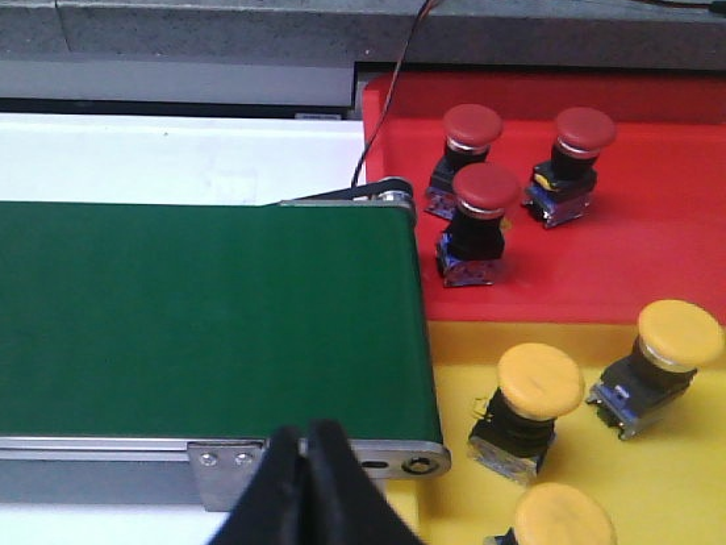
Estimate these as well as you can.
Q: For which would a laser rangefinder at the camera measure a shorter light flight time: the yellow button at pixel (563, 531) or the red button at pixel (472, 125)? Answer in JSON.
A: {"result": "the yellow button"}
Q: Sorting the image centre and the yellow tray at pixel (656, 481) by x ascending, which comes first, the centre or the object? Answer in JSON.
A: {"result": "the centre"}
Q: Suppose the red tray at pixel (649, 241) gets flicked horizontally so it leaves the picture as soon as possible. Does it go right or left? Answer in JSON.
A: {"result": "right"}
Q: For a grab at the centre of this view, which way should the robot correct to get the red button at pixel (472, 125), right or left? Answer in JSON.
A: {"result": "right"}
